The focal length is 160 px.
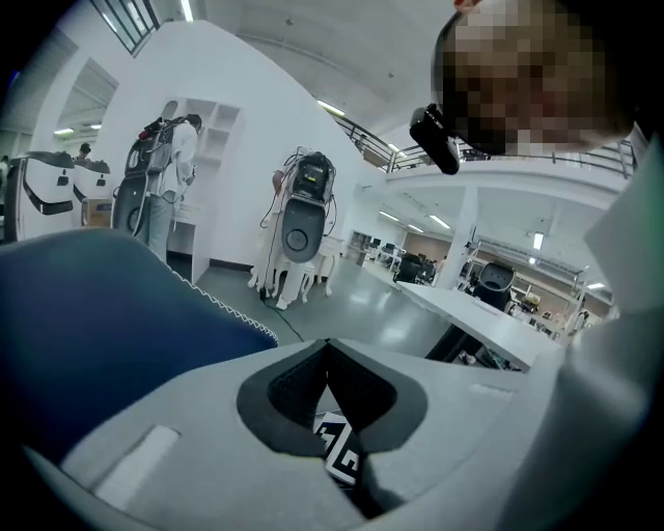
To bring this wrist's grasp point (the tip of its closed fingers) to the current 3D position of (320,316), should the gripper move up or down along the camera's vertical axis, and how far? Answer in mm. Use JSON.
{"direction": "down", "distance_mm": 487}

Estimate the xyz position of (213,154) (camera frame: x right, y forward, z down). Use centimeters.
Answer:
(-129.5, 131.1, -122.5)

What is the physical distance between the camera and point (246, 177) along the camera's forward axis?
156.9 cm

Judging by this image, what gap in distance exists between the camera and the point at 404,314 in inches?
87.54

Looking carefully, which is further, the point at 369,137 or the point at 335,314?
the point at 369,137

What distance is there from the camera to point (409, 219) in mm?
5771

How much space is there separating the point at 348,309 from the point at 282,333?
950mm

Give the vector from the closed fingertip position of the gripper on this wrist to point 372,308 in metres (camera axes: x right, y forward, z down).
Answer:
(0.609, 2.005, 0.587)

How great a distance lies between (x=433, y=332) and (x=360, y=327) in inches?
48.58

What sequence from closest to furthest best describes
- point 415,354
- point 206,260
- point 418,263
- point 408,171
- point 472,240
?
point 415,354
point 206,260
point 472,240
point 408,171
point 418,263

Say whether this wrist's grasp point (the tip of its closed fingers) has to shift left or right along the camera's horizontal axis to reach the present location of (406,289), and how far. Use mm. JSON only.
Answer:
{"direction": "right", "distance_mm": 216}

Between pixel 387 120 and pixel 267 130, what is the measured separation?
553.0cm

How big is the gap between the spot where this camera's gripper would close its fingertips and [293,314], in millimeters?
1421

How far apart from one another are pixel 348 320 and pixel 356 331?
0.168 metres

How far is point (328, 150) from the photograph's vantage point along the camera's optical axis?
6.219ft

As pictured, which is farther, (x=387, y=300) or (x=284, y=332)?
(x=387, y=300)

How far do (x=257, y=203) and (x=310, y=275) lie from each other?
1089mm

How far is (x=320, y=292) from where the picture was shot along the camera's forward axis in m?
2.082

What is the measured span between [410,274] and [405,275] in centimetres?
14.0

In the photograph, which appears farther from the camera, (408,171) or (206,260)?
(408,171)

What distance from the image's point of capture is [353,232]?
18.428 feet

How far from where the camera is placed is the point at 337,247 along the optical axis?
1.877 metres

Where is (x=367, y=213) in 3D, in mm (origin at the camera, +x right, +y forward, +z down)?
(1448, 5630, -1869)

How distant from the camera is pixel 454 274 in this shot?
7.521ft

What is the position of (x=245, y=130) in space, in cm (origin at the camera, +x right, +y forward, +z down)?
(-95.5, 135.1, -152.4)

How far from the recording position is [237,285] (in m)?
1.555

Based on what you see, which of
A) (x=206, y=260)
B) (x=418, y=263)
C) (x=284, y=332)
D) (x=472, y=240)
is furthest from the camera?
(x=418, y=263)
